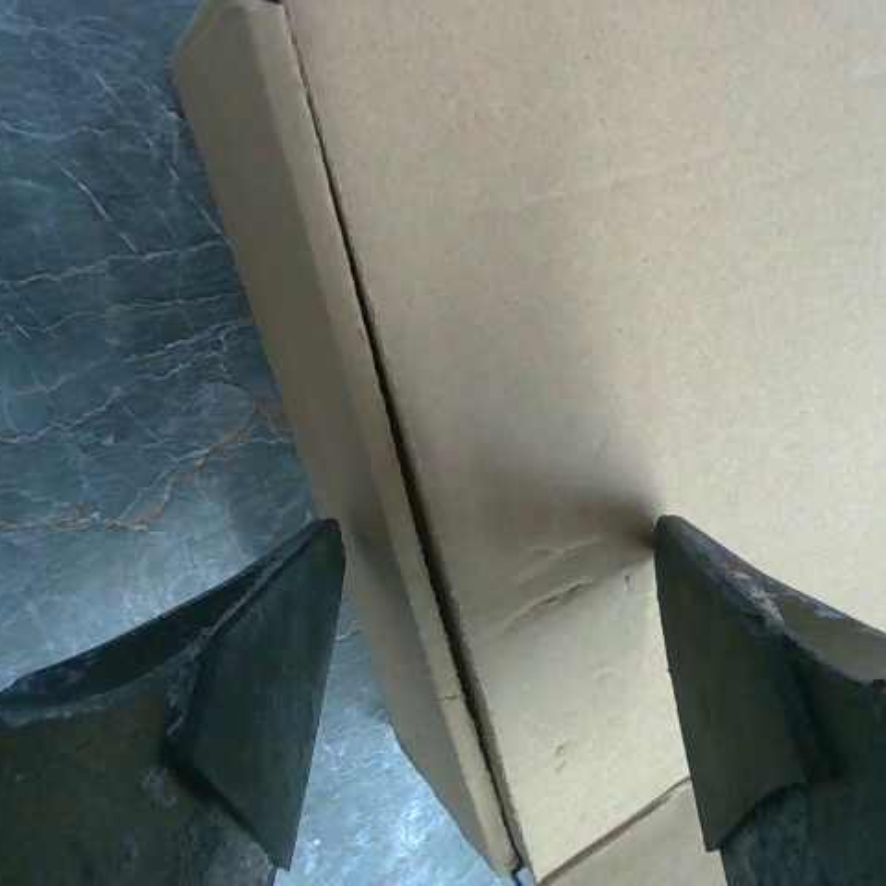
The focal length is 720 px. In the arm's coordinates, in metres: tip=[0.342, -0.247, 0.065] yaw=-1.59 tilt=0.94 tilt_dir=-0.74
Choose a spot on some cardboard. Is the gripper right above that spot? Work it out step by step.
Cardboard: pixel (597, 266)
Going straight down, the gripper lands at: (489, 534)
Gap right in the image ~ 0.012 m
Gap up in the image ~ 0.053 m
Image right, in the arm's axes = (cos(yaw), sin(yaw)) = (cos(-1.59), sin(-1.59)) = (-0.019, -1.000)
Image up, in the arm's axes = (-sin(yaw), cos(yaw)) = (1.000, -0.019)
Move = gap right * image right + gap up * image up = 0.012 * (-0.019, -1.000) + 0.053 * (1.000, -0.019) = (0.053, -0.013) m
Target = tip + move = (0.342, -0.247) + (0.053, -0.013) = (0.395, -0.260) m
Distance to move = sqrt(0.053**2 + (-0.013)**2) = 0.055 m
Lined up (within 0.02 m)? 0.055 >= 0.02, so no
